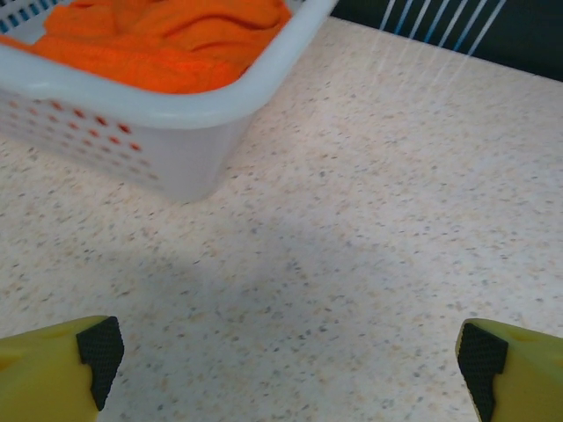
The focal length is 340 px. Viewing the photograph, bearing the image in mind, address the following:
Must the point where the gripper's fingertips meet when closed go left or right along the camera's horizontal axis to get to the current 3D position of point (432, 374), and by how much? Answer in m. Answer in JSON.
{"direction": "right", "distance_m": 0.078}

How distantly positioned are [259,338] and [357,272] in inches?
2.79

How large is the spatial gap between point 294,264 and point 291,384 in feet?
0.211

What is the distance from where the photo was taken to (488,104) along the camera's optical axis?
1.111ft

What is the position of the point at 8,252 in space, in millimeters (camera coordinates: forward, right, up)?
(178, -144, -22)

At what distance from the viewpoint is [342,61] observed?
0.340 metres

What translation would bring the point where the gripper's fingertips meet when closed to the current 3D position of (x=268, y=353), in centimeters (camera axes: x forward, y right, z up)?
(7.7, -0.8, -3.7)

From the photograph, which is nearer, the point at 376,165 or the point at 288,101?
the point at 376,165

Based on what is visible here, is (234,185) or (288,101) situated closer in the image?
(234,185)

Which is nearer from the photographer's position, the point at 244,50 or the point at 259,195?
the point at 259,195

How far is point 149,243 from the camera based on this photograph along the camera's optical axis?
19.4cm

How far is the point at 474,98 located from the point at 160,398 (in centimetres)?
36.9

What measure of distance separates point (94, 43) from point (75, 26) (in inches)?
1.64

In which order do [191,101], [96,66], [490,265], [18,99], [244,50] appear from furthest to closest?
[244,50] → [490,265] → [96,66] → [18,99] → [191,101]

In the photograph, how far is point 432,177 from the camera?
264 millimetres

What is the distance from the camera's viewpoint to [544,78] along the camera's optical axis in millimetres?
390

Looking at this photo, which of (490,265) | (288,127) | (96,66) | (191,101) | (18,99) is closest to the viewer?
(191,101)

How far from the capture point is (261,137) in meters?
0.258

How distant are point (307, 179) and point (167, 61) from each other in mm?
116

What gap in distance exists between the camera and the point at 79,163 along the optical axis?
20.5 centimetres

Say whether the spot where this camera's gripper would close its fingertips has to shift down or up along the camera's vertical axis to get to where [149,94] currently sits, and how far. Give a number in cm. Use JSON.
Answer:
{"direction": "up", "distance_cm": 7.1}

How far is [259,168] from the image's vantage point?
0.788 feet

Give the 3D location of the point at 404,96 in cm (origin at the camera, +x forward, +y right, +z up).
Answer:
(32.2, 11.6, 10.8)

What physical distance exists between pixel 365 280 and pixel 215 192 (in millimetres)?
108

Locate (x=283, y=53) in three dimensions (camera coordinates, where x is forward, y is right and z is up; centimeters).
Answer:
(13.4, 0.1, 6.2)

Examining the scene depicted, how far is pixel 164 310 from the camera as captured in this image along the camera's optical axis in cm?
17.4

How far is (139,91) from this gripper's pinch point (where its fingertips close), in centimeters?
8.7
